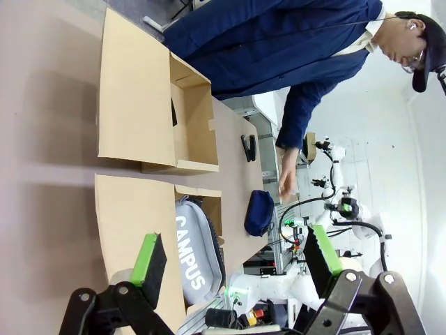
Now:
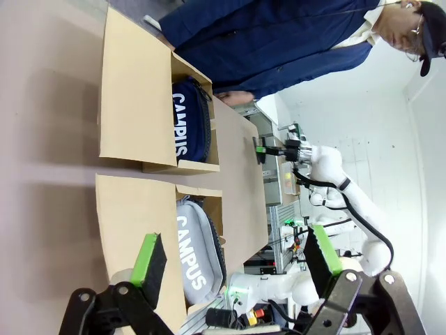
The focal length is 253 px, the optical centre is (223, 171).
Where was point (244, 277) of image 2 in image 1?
[243, 277]
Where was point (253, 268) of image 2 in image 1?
[253, 268]
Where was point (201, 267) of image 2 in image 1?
[200, 267]
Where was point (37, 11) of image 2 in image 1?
[37, 12]
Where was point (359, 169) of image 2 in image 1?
[359, 170]
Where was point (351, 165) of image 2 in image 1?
[350, 166]
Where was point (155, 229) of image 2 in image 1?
[154, 229]
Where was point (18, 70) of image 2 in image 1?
[17, 71]
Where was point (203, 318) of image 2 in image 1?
[203, 318]
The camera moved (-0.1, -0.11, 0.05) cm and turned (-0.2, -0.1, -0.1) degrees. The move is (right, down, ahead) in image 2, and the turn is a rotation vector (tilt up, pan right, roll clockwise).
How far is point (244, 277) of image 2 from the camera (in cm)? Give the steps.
Same point in image 1: (243, 277)
Lens distortion: too large to triangulate
Depth ≈ 108.0 cm
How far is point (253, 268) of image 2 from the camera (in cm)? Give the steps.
Same point in image 1: (253, 268)
Lens distortion: too large to triangulate
Depth ≈ 221.6 cm
